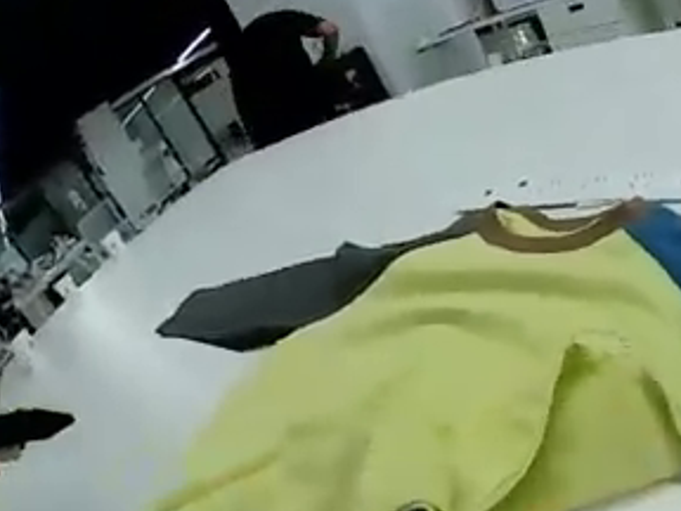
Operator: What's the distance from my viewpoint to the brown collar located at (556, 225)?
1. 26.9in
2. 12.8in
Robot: 2
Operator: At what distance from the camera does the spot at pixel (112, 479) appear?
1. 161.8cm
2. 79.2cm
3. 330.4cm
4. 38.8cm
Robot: 4
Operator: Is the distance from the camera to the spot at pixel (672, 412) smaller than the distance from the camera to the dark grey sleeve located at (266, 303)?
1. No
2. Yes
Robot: 2
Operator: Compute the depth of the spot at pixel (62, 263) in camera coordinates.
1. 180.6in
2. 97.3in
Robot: 1
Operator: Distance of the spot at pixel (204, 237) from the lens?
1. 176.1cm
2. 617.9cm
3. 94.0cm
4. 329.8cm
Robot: 3
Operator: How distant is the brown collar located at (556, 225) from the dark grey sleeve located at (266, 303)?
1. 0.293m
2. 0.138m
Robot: 1
